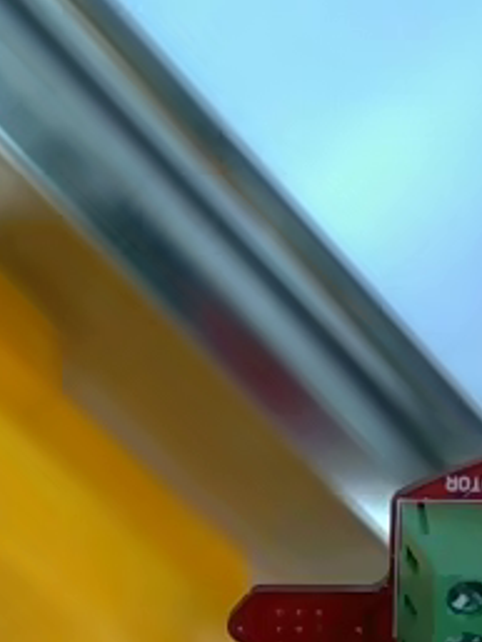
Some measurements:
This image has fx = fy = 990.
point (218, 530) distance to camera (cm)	21.9
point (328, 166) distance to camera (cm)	19.2
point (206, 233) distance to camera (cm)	19.1
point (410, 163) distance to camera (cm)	19.3
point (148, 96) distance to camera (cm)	18.7
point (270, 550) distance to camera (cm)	22.1
